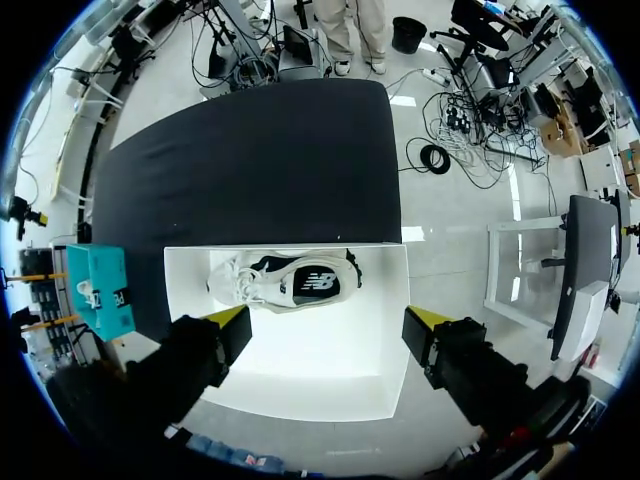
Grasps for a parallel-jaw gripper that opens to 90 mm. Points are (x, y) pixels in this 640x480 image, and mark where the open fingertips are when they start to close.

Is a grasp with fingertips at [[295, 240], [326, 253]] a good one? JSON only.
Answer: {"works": false, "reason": "slips"}

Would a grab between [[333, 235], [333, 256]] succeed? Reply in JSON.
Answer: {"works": false, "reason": "off_balance"}

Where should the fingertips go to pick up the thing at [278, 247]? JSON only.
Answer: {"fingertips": [[287, 236], [288, 256]]}

